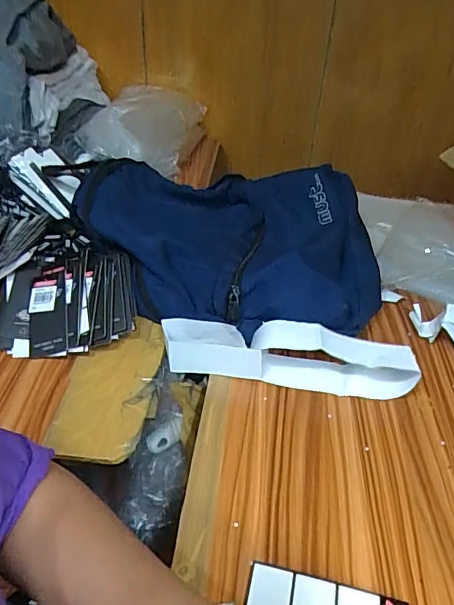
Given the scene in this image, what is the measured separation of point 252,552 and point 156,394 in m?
0.199

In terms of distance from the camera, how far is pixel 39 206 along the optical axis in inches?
29.05

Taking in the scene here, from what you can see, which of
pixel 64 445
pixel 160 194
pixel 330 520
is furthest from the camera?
pixel 160 194

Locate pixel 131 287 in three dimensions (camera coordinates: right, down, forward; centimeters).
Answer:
(-12.2, -1.9, 61.0)

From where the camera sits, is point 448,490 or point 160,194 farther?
point 160,194

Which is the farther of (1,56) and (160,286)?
(1,56)

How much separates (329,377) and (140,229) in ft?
1.053

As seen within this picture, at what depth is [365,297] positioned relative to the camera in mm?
658

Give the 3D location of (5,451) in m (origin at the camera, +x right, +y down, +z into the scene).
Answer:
(-0.154, 0.104, 0.331)

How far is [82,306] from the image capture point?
575 mm

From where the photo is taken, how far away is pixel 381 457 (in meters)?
0.471

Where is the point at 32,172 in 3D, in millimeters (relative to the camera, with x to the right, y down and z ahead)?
(-298, -199, 729)

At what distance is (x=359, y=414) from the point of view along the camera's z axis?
1.694ft

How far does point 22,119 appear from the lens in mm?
771

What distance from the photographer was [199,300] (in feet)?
1.968

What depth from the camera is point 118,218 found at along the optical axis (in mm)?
630

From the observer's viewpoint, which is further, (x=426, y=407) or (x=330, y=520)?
(x=426, y=407)

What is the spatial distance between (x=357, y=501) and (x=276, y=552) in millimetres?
93

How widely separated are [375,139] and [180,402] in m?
1.000

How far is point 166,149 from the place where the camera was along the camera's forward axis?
37.07 inches

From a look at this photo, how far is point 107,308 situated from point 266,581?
338 mm

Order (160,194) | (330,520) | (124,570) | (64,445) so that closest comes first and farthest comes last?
(124,570) < (330,520) < (64,445) < (160,194)

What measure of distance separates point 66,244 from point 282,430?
1.235 ft
